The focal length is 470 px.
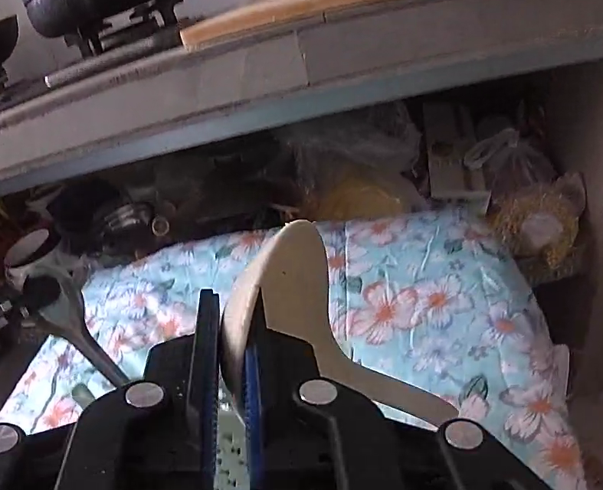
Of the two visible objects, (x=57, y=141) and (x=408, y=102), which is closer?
(x=57, y=141)

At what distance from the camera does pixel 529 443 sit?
31.7cm

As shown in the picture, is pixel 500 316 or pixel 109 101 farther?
pixel 109 101

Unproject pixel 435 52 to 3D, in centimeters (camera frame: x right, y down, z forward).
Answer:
(14.3, -19.1, 44.2)

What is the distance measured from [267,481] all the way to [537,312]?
49.2cm

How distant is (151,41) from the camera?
24.02 inches

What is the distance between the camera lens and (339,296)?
0.496 m

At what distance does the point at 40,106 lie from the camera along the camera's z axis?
1.633ft

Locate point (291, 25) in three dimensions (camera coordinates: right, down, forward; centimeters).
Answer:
(-0.5, -21.8, 43.6)

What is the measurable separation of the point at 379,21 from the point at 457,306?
0.957 feet

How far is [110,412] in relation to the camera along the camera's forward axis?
75mm

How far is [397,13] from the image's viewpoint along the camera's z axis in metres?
0.422

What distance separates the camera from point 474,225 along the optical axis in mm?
568

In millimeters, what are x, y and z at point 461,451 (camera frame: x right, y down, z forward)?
(28, 36, 73)

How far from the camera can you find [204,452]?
75 millimetres

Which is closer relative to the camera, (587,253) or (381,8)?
(381,8)

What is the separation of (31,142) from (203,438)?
58.0cm

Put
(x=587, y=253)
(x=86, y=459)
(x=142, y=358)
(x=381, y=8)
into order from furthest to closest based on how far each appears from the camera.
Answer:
(x=587, y=253) > (x=142, y=358) > (x=381, y=8) > (x=86, y=459)

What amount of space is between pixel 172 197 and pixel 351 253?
0.560 meters

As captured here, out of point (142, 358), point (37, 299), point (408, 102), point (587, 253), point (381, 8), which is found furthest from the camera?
point (408, 102)

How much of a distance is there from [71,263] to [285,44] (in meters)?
0.631

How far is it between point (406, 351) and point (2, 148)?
1.826 feet

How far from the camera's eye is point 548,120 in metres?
0.756
